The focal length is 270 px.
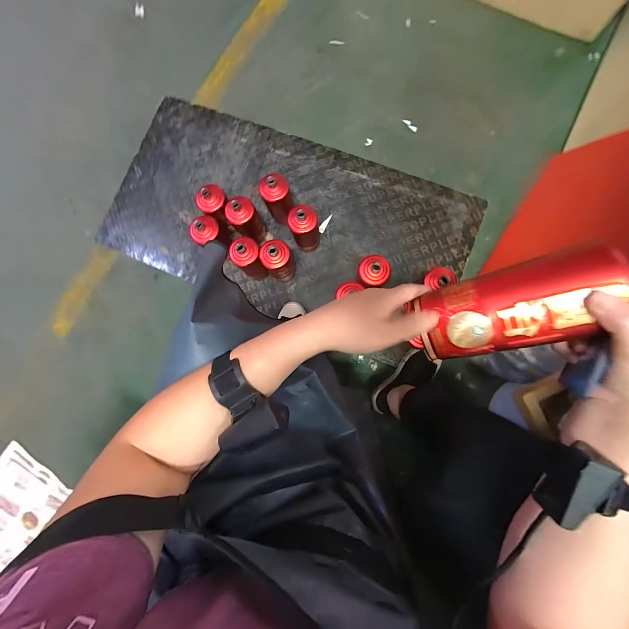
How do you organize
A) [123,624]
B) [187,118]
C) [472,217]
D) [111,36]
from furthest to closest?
[111,36]
[187,118]
[472,217]
[123,624]

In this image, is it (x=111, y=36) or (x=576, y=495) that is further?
(x=111, y=36)

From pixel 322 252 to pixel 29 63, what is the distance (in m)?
1.32

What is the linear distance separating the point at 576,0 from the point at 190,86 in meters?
1.51

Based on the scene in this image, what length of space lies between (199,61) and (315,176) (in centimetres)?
90.0

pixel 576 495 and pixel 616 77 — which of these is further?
pixel 616 77

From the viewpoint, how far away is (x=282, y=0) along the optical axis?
111.3 centimetres

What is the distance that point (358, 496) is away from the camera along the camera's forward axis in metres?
0.39

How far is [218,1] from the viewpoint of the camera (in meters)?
1.14

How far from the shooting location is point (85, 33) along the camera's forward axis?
1.13 metres

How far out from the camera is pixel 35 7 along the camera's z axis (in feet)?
3.34

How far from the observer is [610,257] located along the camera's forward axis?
22.2 cm

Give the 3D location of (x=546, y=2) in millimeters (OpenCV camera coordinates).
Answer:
(860, -1157, 1000)

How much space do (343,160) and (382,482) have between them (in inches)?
36.14

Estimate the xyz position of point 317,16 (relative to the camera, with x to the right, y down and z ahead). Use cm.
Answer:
(1.4, -119.3, 107.8)

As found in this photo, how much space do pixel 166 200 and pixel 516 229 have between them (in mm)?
1185

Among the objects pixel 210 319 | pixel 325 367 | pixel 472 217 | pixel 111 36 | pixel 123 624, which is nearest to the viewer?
pixel 123 624

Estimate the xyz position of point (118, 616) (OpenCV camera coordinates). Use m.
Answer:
(-0.123, 0.189, 0.168)

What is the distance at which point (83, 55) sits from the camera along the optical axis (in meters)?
1.14

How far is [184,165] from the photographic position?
0.94 m

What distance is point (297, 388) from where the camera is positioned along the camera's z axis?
42.1cm

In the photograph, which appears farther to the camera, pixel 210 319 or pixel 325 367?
pixel 325 367

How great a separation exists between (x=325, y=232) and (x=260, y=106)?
27.69 inches
